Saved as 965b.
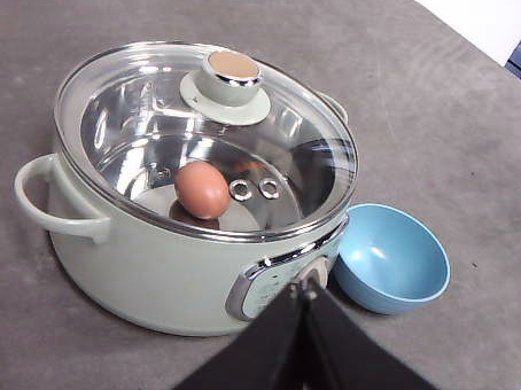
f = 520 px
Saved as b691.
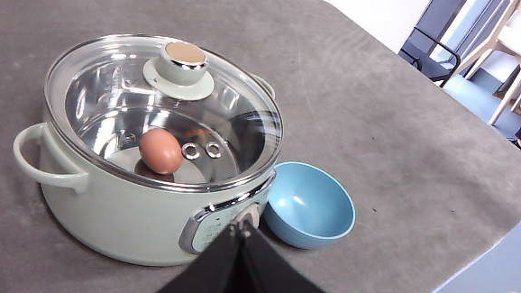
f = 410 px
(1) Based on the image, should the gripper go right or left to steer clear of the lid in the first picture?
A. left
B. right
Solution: B. right
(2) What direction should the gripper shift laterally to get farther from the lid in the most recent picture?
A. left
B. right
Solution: B. right
